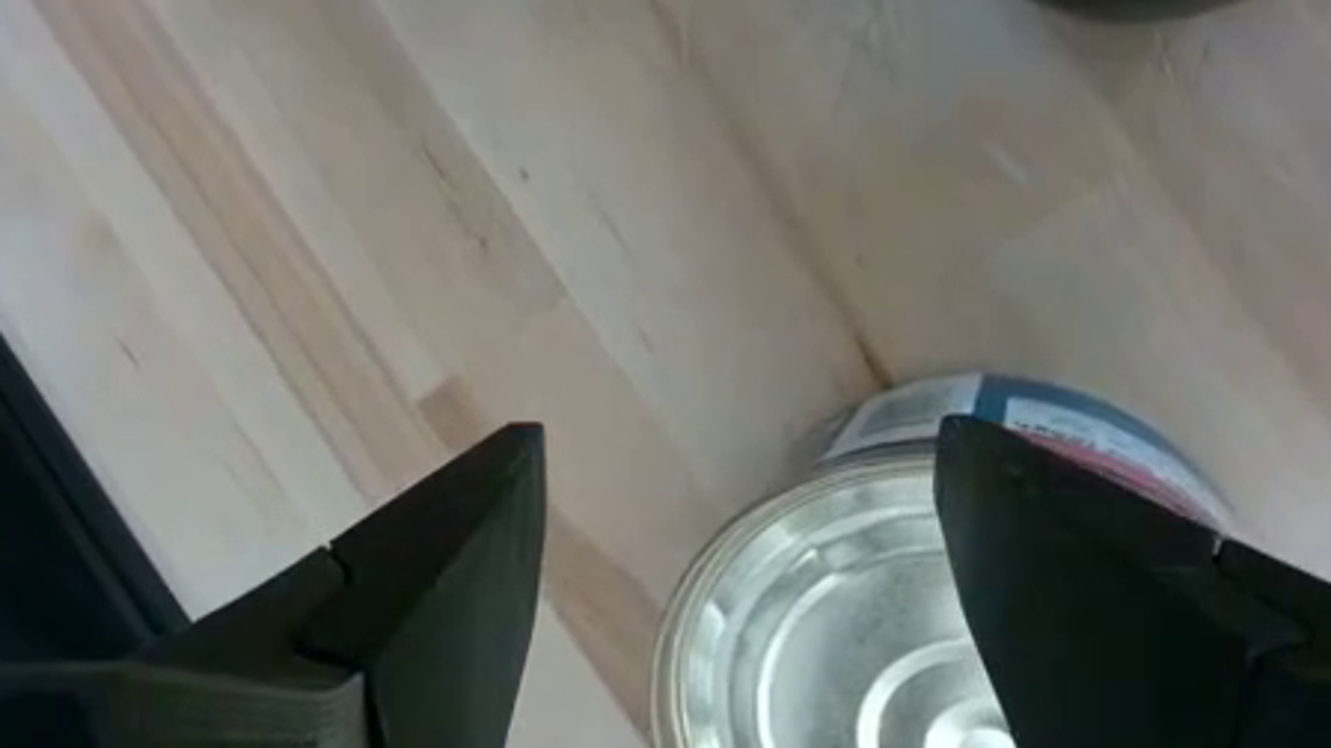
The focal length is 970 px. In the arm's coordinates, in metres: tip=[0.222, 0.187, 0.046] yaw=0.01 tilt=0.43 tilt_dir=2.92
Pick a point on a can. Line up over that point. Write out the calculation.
Can: pixel (830, 716)
Going straight down, the gripper lands at: (875, 339)
Gap right in the picture ≈ 0.007 m, after correcting for the viewing angle (in raw pixels, the point is left of the landing spot)
Gap up in the picture ≈ -0.038 m
Picture right, in the arm's axes = (cos(yaw), sin(yaw)) = (cos(0.01), sin(0.01)) = (1.000, 0.010)
Picture up, in the arm's axes = (-sin(yaw), cos(yaw)) = (-0.010, 1.000)
Move = gap right * picture right + gap up * picture up = 0.007 * (1.000, 0.010) + (-0.038) * (-0.010, 1.000) = (0.007, -0.038) m
Goal = tip + move = (0.222, 0.187) + (0.007, -0.038) = (0.229, 0.149) m
Distance to move = sqrt(0.007^2 + (-0.038)^2) = 0.039 m
Lined up before the move (within 0.02 m)? 0.039 >= 0.02, so no
